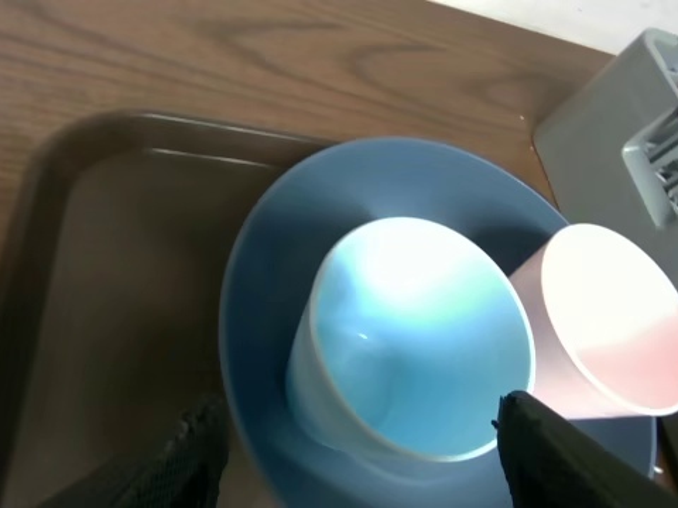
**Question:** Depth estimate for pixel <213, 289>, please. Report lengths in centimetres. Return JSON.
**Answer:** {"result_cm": 21.3}

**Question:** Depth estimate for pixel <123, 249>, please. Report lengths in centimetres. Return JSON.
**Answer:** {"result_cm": 20.8}

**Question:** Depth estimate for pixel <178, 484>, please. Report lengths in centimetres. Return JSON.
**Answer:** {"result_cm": 7.4}

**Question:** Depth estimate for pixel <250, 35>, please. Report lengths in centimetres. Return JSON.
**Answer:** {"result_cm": 30.1}

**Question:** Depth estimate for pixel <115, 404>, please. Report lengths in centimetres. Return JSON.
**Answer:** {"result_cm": 17.9}

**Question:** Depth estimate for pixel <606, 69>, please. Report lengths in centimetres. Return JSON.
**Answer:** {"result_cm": 30.1}

